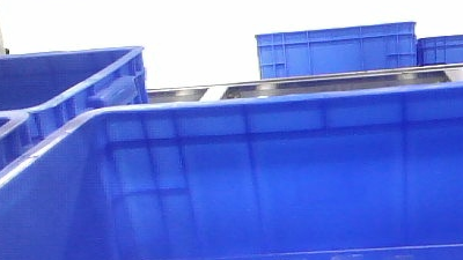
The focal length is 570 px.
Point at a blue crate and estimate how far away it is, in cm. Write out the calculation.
Position in the image: (368, 46)
Edge pixels: (260, 57), (416, 43)
Span in pixels = √((416 - 260)² + (57 - 43)²) = 157 px
Actual span ≈ 42.2 cm
Depth = focal length × actual span / span in pixels = 570 × 42.2 / 157 = 153.2 cm
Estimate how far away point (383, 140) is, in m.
0.509
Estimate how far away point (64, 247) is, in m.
0.439
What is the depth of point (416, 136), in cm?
50.8
